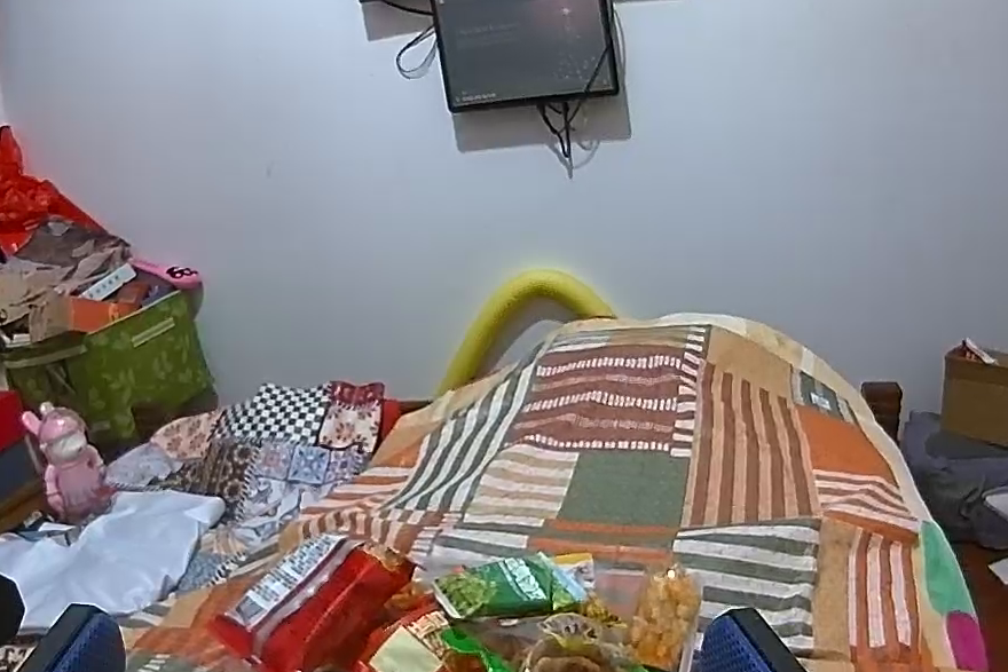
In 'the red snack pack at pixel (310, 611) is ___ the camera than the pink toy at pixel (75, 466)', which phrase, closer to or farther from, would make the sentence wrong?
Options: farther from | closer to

farther from

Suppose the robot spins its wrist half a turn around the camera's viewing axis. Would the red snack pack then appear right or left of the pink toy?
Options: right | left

left

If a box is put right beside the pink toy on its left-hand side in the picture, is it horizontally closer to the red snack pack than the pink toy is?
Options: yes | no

no

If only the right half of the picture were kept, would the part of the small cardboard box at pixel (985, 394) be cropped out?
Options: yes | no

no

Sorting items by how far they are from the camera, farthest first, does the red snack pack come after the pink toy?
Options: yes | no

yes

